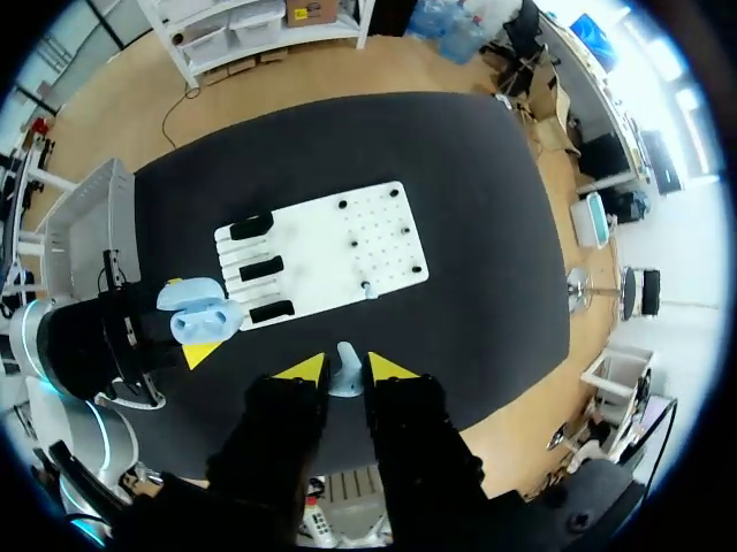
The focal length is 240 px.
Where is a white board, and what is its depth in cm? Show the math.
Position in the image: (339, 242)
Edge pixels: (308, 202), (333, 307)
Size in the image = sqrt((333 - 308)^2 + (307 - 202)^2) = 108 px
Real size: about 15.6 cm
Distance = focal length * real size / size in the image = 240 * 15.6 / 108 = 34.7 cm
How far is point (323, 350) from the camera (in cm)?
34.5
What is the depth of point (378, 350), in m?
0.354
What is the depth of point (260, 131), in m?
0.340
